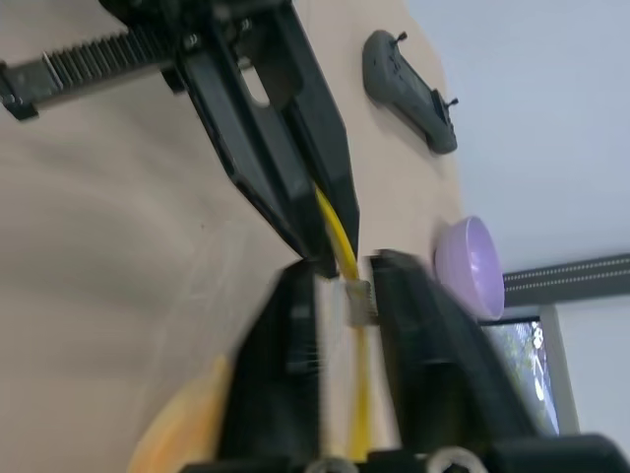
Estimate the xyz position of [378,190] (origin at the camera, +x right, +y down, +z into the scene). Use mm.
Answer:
(78, -48, 429)

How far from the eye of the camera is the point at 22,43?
0.18 meters

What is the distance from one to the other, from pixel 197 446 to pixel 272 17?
0.623 feet

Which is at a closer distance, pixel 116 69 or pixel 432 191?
pixel 116 69

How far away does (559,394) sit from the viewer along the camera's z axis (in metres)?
0.63

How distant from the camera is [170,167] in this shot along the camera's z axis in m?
0.22

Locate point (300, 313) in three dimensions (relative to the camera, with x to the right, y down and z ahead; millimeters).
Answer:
(-1, 16, 77)

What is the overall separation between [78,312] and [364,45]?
1.411 ft

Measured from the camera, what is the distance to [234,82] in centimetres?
9.9

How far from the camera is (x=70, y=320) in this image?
0.549 feet

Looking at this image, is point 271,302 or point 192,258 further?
point 192,258

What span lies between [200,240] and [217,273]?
0.02 meters

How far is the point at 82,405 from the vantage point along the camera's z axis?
16.2cm

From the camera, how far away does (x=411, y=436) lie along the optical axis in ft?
0.23

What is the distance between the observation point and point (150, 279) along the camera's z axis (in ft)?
0.65

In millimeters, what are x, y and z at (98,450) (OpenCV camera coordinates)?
(-89, 92, 162)

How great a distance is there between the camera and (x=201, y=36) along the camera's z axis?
0.10m

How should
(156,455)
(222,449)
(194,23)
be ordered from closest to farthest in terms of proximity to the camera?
1. (222,449)
2. (194,23)
3. (156,455)

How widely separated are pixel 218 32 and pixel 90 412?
160mm

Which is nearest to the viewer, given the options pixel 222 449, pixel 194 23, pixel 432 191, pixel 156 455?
pixel 222 449

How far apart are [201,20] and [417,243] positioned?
0.42m

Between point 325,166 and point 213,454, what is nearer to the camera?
point 213,454

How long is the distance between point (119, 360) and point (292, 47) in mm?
155
